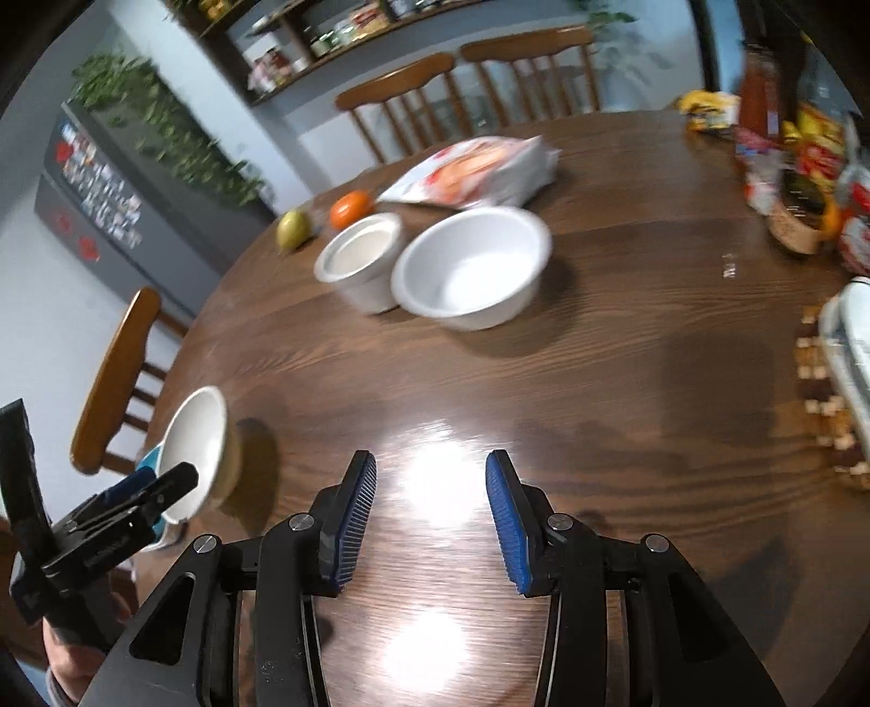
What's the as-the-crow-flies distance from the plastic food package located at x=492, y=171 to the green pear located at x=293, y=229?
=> 327 millimeters.
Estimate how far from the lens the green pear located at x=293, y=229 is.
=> 453 millimeters.
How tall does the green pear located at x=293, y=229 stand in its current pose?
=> 54 millimeters.
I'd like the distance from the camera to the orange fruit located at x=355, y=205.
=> 386 millimeters.
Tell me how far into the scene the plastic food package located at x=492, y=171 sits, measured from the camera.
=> 271 millimeters.
